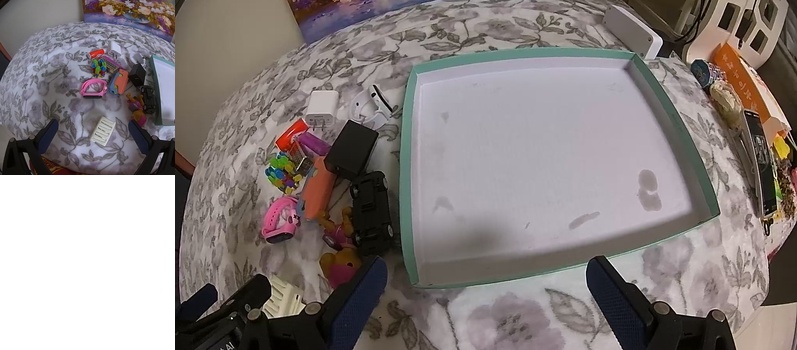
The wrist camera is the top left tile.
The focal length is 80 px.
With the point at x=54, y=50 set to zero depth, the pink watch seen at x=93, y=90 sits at -9 cm.
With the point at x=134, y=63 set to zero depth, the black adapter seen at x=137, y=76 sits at -4 cm.
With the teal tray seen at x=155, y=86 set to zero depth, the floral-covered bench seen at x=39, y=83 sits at 7 cm.
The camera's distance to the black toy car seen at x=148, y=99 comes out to 16 cm.
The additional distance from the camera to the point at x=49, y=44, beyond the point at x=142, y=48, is 9 cm.
